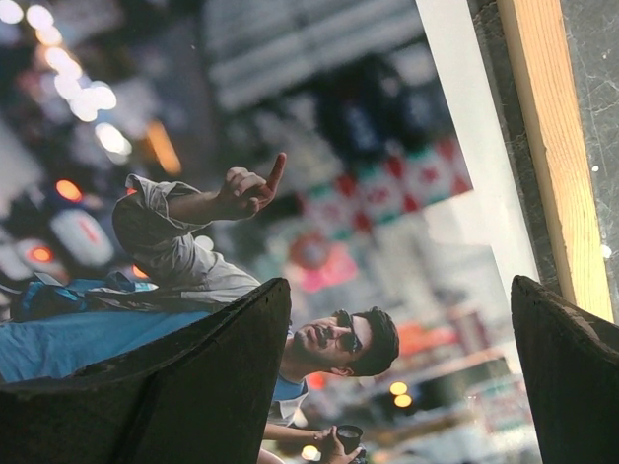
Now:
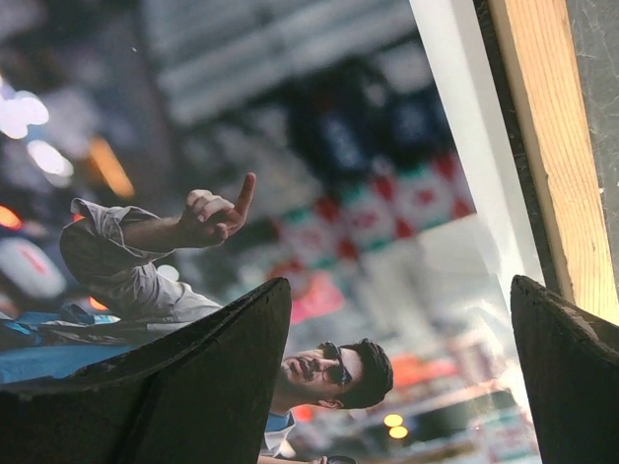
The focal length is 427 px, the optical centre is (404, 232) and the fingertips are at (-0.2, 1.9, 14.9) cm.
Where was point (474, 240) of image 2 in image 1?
[472, 215]
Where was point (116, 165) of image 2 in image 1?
[168, 145]
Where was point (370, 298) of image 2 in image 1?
[380, 268]
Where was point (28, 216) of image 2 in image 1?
[88, 190]
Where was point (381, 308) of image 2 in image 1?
[390, 278]
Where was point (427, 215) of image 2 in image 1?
[431, 191]
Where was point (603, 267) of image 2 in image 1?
[592, 232]
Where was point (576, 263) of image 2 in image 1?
[569, 228]
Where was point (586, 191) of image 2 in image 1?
[578, 164]
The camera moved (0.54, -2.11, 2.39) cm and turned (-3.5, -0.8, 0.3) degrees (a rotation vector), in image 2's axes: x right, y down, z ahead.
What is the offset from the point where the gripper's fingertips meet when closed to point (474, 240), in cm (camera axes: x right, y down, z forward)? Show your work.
Match in image 1: (472, 215)
Lens distortion: small
With the camera's turn undone = (472, 215) rotated by (3.5, 0.8, -0.3) degrees = (478, 188)
Disparity in y = 188 - 240 = -52 px
Pixels from centre = 188 - 232 = -44 px
Depth = (focal length * move down - pixels from centre * move ahead) / disparity = (427 * (-2.11) - (-44) * 2.39) / (-52) = (-900.97 - (-105.16)) / (-52) = -795.81 / (-52) = 15.3 cm
Right of the camera = (x - centre x) * depth / focal length = (474 - 404) * 15.3 / 427 = 2.5 cm
Down from the camera = (y - centre y) * depth / focal length = (240 - 232) * 15.3 / 427 = 0.3 cm
From the fingertips = (right, down, depth) - fingertips = (2.5, 0.3, 15.3) - (-0.2, 1.9, 14.9) = (2.7, -1.6, 0.4) cm
Is that point where the fingertips would close? maybe
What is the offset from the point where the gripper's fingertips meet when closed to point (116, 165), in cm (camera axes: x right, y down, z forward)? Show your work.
Match in image 1: (168, 145)
Lens distortion: small
With the camera's turn undone = (168, 145) rotated by (3.5, 0.8, -0.3) degrees = (172, 119)
Disparity in x = 172 - 116 = 56 px
Pixels from centre = 172 - 404 = -232 px
Depth = (focal length * move right - pixels from centre * move ahead) / disparity = (427 * 0.54 - (-232) * 2.39) / 56 = (230.58 - (-554.48)) / 56 = 785.06 / 56 = 14.0 cm
Right of the camera = (x - centre x) * depth / focal length = (116 - 404) * 14.0 / 427 = -9.4 cm
Down from the camera = (y - centre y) * depth / focal length = (165 - 232) * 14.0 / 427 = -2.2 cm
From the fingertips = (right, down, depth) - fingertips = (-9.4, -2.2, 14.0) - (-0.2, 1.9, 14.9) = (-9.2, -4.1, -0.9) cm
Is that point where the fingertips would close? no
